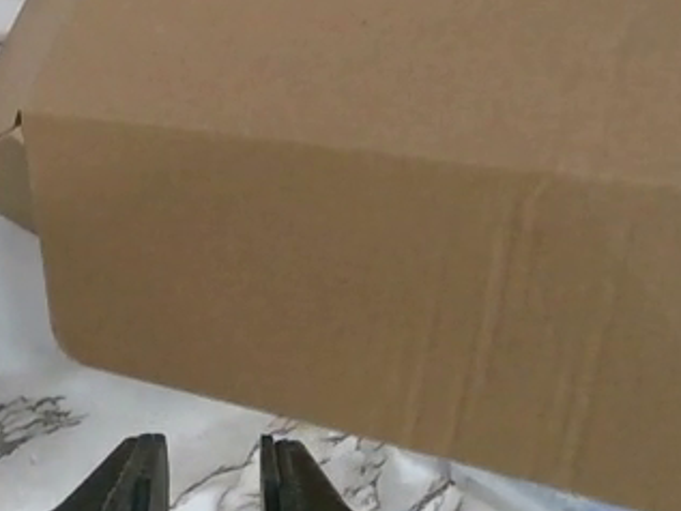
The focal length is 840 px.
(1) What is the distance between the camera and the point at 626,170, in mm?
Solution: ~130 millimeters
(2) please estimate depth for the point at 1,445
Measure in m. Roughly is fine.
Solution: ~0.24 meters
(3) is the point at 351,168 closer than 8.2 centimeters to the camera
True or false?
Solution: False
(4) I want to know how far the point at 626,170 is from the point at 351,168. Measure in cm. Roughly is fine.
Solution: ~5 centimeters
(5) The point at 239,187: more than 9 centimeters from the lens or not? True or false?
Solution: True
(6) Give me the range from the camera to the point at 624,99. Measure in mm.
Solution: ~137 millimeters
